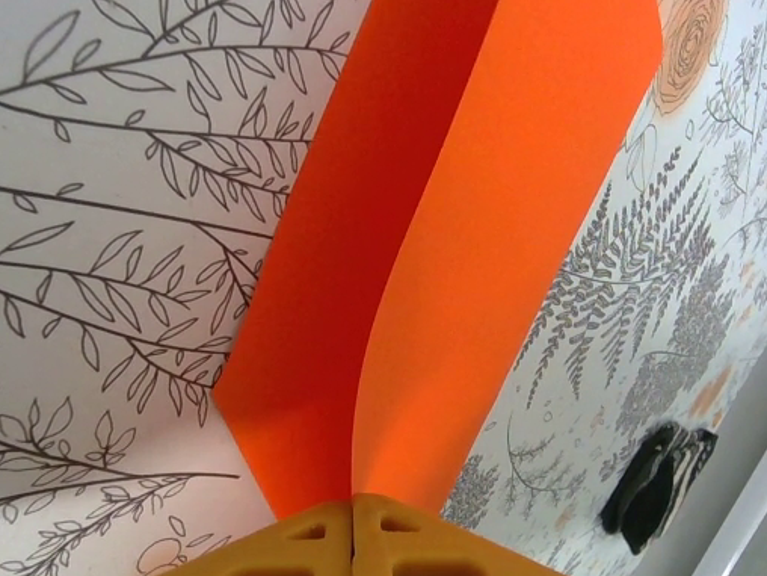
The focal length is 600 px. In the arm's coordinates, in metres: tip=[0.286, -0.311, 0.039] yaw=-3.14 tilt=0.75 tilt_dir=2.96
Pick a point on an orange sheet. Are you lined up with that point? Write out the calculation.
Orange sheet: pixel (500, 70)
Spot straight below the gripper: (302, 481)
Gap right in the image ≈ 0.049 m
Gap up in the image ≈ 0.059 m
Image right, in the arm's axes = (cos(yaw), sin(yaw)) = (cos(-3.14), sin(-3.14)) = (-1.000, -0.002)
Image up, in the arm's axes = (-sin(yaw), cos(yaw)) = (0.002, -1.000)
Move = gap right × image right + gap up × image up = 0.049 × (-1.000, -0.002) + 0.059 × (0.002, -1.000) = (-0.049, -0.059) m
Target = tip + move = (0.286, -0.311) + (-0.049, -0.059) = (0.237, -0.370) m
Distance to move = √((-0.049)² + (-0.059)²) = 0.077 m
Lined up (within 0.02 m)? 0.077 ≥ 0.02, so no
